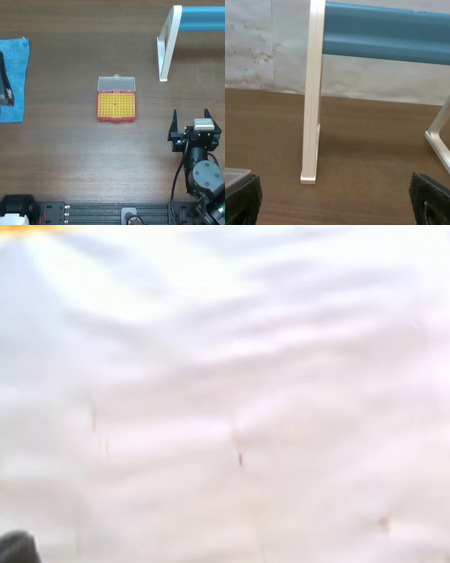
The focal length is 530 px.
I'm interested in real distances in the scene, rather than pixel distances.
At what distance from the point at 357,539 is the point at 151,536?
0.835 feet

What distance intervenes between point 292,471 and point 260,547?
0.340 feet

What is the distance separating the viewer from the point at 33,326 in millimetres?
646

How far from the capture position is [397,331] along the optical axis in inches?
24.62

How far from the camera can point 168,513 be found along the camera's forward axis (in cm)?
66.0

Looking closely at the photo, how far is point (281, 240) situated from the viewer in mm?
623

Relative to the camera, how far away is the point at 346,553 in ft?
2.145

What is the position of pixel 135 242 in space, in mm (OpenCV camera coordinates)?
(-104, -180, 631)

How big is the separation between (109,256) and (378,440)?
0.392m

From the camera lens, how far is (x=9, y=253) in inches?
25.20

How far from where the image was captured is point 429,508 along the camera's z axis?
25.25 inches

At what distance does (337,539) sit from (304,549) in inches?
1.66

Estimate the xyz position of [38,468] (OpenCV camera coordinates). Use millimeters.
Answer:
(-221, 88, 662)

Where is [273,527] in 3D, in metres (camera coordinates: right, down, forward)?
(0.062, 0.165, 0.657)

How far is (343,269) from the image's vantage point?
62.2cm

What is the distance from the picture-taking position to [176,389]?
645 mm

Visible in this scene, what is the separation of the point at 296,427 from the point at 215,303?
0.179 meters

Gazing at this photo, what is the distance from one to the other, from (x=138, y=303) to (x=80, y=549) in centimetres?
30.5
